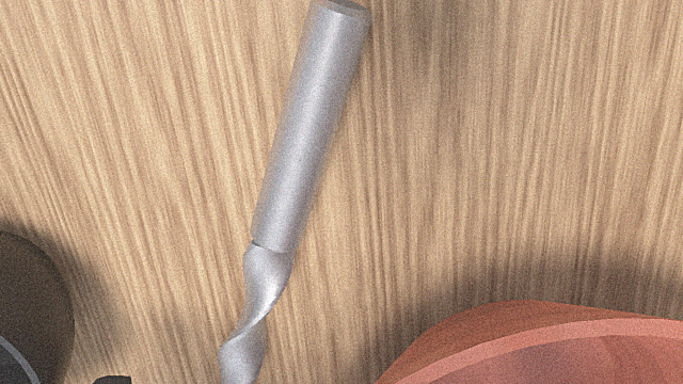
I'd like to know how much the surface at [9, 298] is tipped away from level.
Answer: Approximately 87 deg
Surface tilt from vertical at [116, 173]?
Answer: Approximately 90 deg
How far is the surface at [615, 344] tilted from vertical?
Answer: Approximately 35 deg
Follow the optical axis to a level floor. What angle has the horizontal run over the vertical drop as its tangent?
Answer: Approximately 28 deg
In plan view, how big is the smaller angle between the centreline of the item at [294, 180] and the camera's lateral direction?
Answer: Approximately 73 deg
